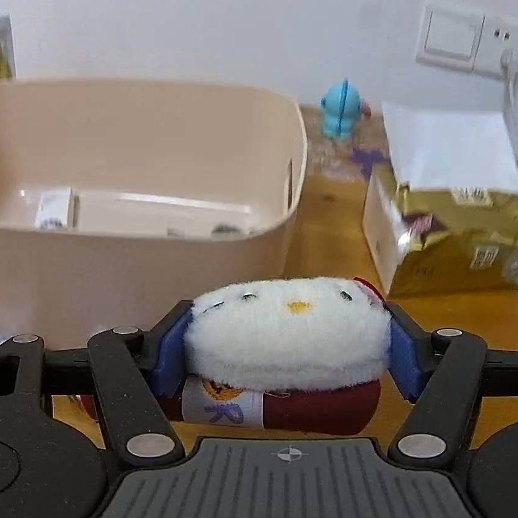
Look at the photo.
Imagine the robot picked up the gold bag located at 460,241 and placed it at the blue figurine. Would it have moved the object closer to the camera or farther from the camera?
farther

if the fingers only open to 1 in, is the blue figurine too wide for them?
yes

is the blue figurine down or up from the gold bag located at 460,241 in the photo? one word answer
up

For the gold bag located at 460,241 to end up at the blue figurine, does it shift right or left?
left

